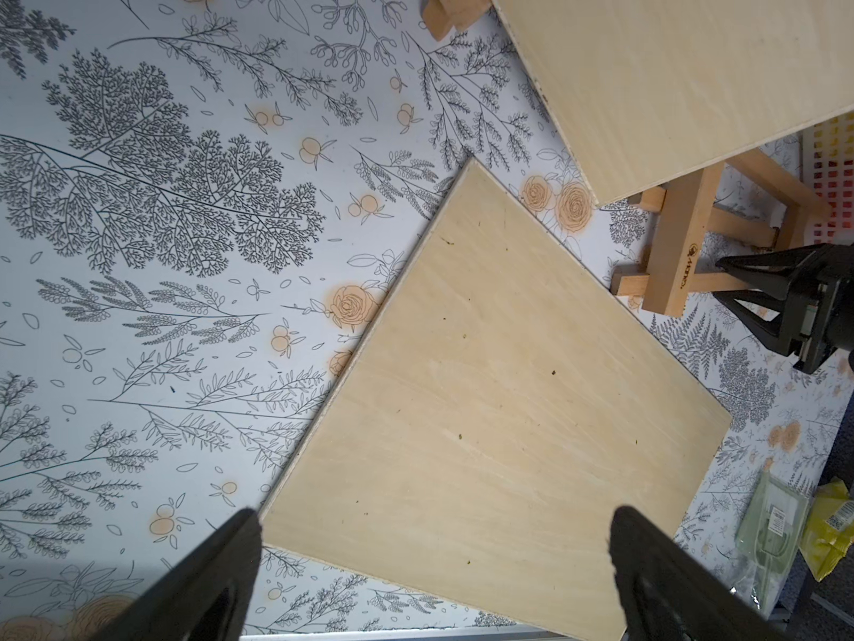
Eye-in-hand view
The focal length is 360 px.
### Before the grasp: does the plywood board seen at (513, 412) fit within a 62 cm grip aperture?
yes

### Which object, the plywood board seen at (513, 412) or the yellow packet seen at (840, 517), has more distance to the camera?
the yellow packet

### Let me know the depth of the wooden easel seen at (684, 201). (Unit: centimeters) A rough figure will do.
approximately 31 cm

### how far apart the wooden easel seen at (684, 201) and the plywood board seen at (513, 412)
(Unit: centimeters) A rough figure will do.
approximately 23 cm

